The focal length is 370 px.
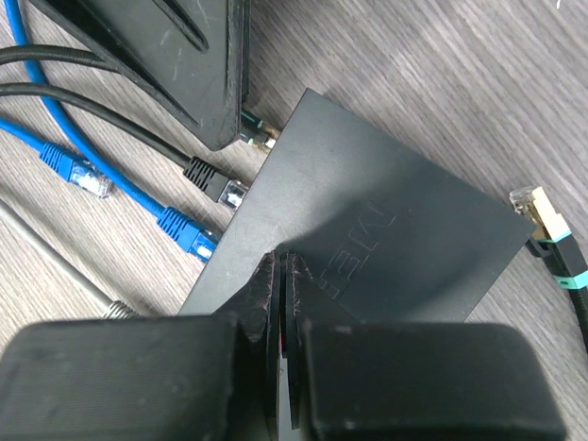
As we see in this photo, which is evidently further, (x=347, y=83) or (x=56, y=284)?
(x=56, y=284)

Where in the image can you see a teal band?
(574, 280)

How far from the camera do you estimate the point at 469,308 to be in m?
0.138

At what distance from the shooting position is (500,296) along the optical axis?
158mm

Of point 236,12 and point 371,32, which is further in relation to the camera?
point 371,32

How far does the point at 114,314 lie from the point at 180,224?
2.37 inches

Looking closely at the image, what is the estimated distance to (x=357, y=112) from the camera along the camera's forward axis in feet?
0.536

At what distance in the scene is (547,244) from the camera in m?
0.143

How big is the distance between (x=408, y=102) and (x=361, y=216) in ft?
0.185

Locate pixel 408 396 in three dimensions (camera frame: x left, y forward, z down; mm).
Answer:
(-9, 30, 14)

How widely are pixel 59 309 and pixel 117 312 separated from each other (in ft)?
0.178

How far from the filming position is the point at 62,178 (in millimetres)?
191

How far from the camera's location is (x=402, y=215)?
140 mm

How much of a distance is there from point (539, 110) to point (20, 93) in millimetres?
242

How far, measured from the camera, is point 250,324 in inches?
3.13

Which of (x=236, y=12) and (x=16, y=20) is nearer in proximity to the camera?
(x=236, y=12)

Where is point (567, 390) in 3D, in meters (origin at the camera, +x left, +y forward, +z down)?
(-0.117, 0.157, 0.073)

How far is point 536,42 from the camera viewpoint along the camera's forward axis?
5.72 inches
